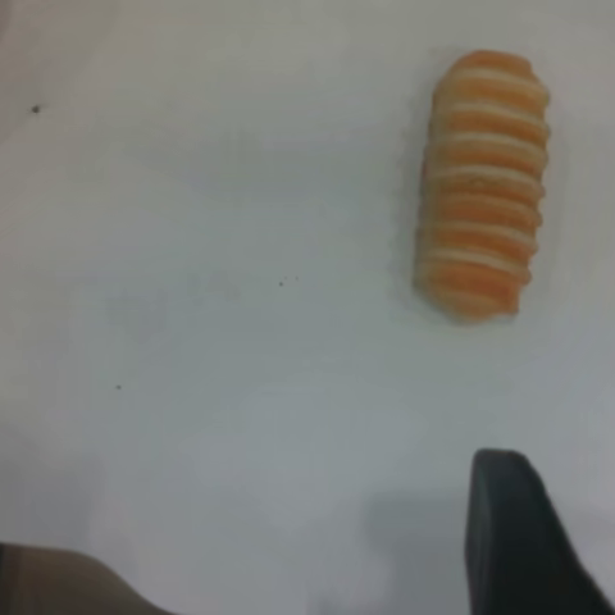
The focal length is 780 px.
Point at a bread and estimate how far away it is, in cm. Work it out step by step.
Pixel: (486, 153)
Edge pixels: (470, 320), (496, 52)
Apparent size = sqrt((496 - 470)**2 + (320 - 52)**2) = 269 px
Actual size ~ 14.4 cm
Distance from the camera = focal length * actual size / apparent size = 780 * 14.4 / 269 = 41.8 cm
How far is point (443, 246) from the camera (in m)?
0.39
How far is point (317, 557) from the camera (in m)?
0.39
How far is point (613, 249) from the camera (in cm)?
42.3
